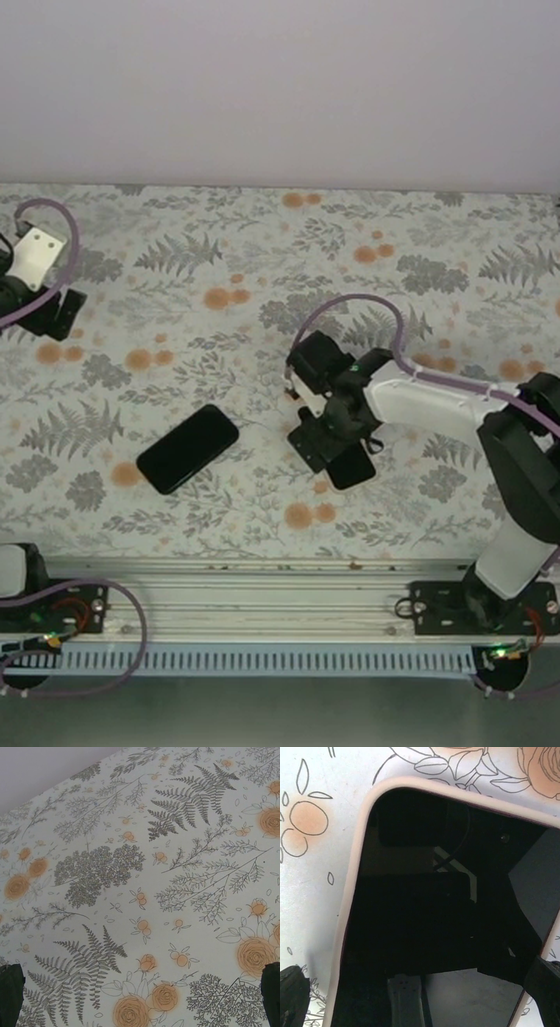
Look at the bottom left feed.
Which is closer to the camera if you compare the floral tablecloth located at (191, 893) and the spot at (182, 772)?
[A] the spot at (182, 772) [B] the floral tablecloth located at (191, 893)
B
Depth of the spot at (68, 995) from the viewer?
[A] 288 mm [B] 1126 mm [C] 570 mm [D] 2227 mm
A
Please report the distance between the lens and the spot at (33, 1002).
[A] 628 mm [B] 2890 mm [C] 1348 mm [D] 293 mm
D
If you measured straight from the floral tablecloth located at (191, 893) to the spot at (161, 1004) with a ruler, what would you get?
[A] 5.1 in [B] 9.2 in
A
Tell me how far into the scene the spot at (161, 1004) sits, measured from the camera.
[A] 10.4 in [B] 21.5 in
A
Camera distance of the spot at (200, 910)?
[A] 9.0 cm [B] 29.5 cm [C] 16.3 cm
B
